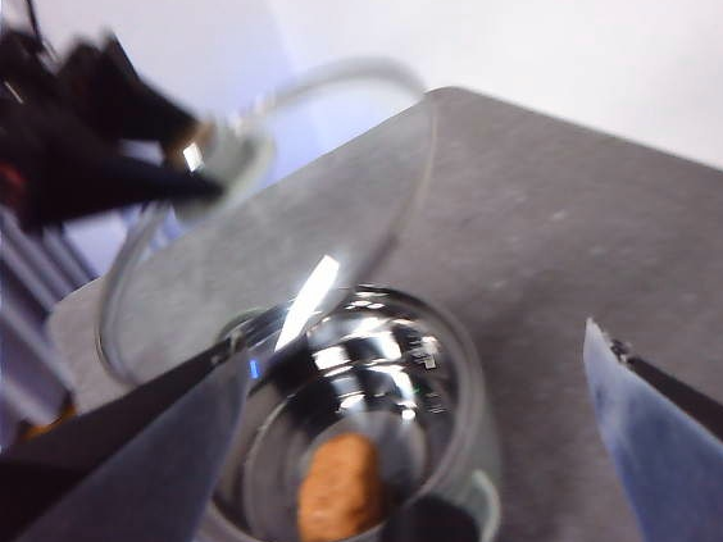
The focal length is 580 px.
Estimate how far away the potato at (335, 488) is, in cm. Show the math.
True size: about 6.2 cm
Edges: (299, 488), (383, 488)
Size in the image = 383 - 299 = 84 px
Distance from the camera = focal length * true size / size in the image = 580 * 6.2 / 84 = 42.8 cm
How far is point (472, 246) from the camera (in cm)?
74.3
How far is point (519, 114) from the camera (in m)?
0.98
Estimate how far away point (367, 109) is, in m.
1.43
